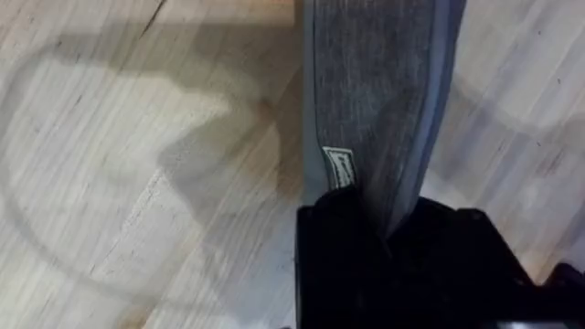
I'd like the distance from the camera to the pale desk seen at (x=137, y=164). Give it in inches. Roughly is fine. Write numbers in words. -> eight inches
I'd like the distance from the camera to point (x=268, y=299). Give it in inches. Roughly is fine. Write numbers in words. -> ten inches
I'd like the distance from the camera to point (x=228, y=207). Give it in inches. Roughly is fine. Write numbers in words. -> nine inches
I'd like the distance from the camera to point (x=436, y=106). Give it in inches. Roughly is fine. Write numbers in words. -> six inches
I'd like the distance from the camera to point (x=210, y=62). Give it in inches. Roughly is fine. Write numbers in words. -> eight inches
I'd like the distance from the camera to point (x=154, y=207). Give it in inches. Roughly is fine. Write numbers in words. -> nine inches
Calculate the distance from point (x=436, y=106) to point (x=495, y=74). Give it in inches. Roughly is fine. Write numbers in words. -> seven inches
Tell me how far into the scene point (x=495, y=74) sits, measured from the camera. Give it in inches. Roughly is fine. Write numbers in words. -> eleven inches
